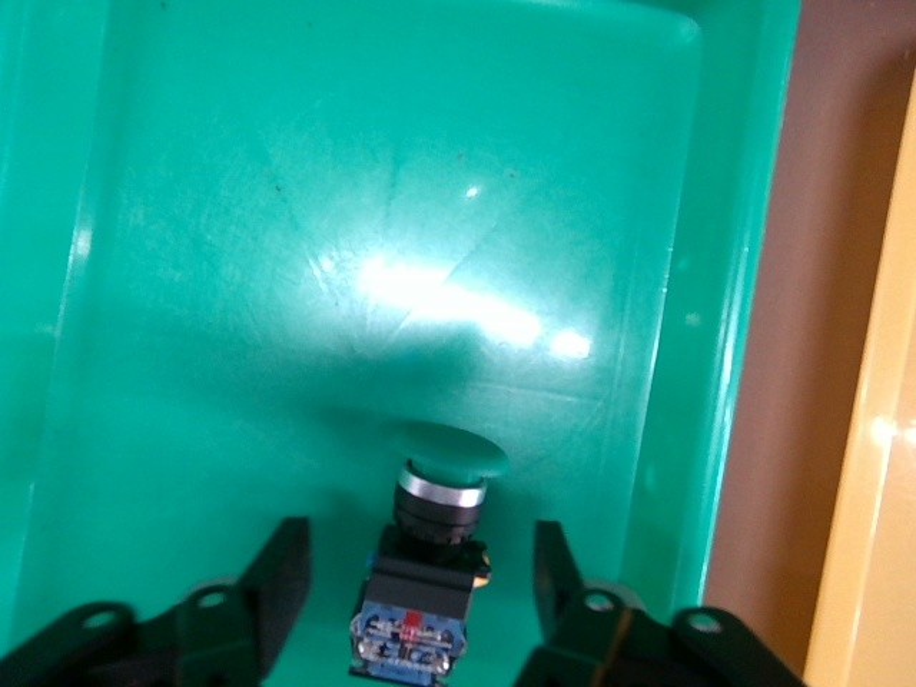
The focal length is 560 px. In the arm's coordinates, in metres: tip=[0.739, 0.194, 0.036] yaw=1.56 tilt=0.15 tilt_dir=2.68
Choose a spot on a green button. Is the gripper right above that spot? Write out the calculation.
Green button: pixel (430, 537)
Going straight down, the gripper lands at: (424, 533)
Gap right in the image ≈ 0.001 m
Gap up in the image ≈ -0.002 m
Image right, in the arm's axes = (cos(yaw), sin(yaw)) = (cos(1.56), sin(1.56)) = (0.011, 1.000)
Image up, in the arm's axes = (-sin(yaw), cos(yaw)) = (-1.000, 0.011)
Move = gap right × image right + gap up × image up = 0.001 × (0.011, 1.000) + (-0.002) × (-1.000, 0.011) = (0.002, 0.001) m
Goal = tip + move = (0.739, 0.194) + (0.002, 0.001) = (0.741, 0.195) m
Distance to move = √(0.002² + 0.001²) = 0.002 m
Lined up (within 0.02 m)? 0.002 < 0.02, so yes
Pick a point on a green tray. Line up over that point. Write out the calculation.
Green tray: pixel (358, 215)
Going straight down, the gripper lands at: (424, 533)
Gap right in the image ≈ -0.022 m
Gap up in the image ≈ 0.107 m
Image right, in the arm's axes = (cos(yaw), sin(yaw)) = (cos(1.56), sin(1.56)) = (0.011, 1.000)
Image up, in the arm's axes = (-sin(yaw), cos(yaw)) = (-1.000, 0.011)
Move = gap right × image right + gap up × image up = -0.022 × (0.011, 1.000) + 0.107 × (-1.000, 0.011) = (-0.107, -0.021) m
Goal = tip + move = (0.739, 0.194) + (-0.107, -0.021) = (0.632, 0.173) m
Distance to move = √((-0.107)² + (-0.021)²) = 0.109 m
Lined up to begin with (within 0.02 m)? 0.109 ≥ 0.02, so no
